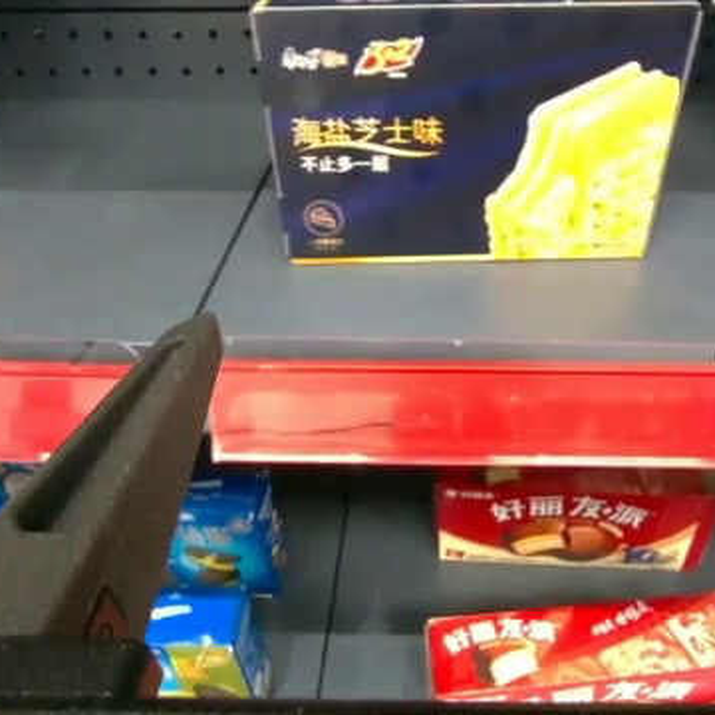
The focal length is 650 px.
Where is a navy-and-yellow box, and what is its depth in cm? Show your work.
Position in the image: (473, 118)
Endpoints: (269, 131), (672, 131)
Apparent span = 672 − 269 = 403 px
Physical span ≈ 18.7 cm
Distance = focal length × physical span ÷ apparent span = 650 × 18.7 ÷ 403 = 30.2 cm
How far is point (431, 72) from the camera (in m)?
0.274
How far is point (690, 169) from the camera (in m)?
0.427
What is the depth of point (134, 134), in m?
0.424
